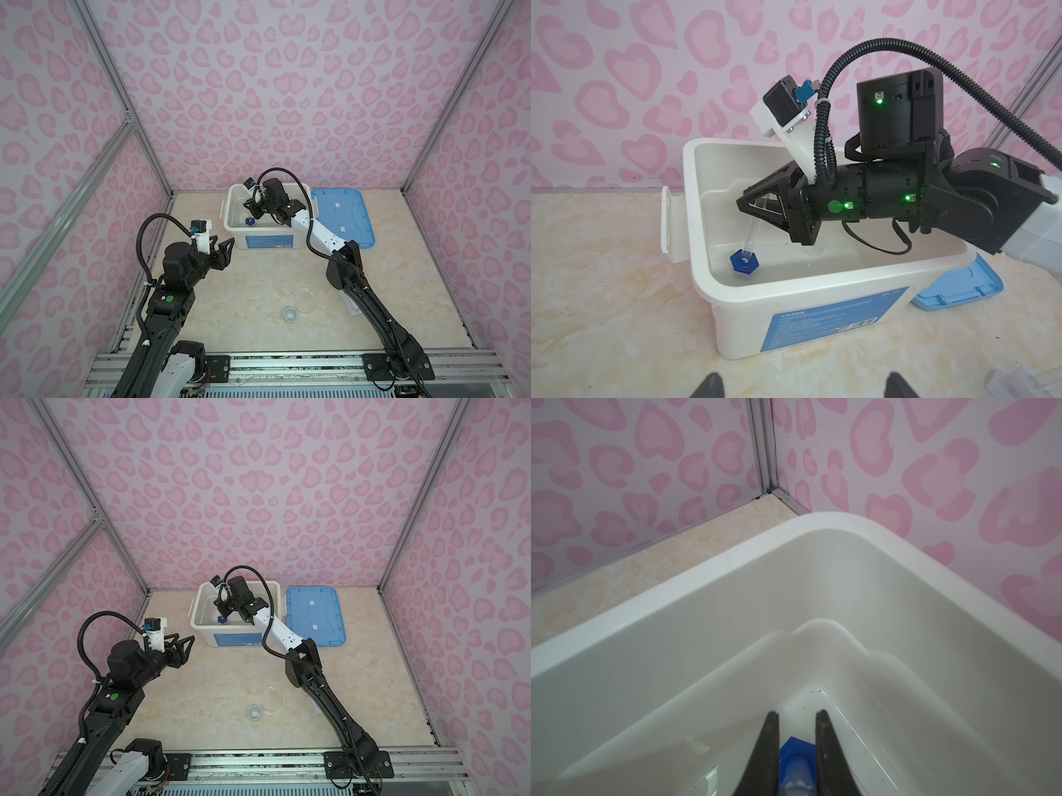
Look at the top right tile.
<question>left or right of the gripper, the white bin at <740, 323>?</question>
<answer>Left.</answer>
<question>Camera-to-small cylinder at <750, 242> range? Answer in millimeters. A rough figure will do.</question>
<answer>399 millimetres.</answer>
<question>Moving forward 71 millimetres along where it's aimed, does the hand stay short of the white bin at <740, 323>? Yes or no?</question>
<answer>Yes.</answer>
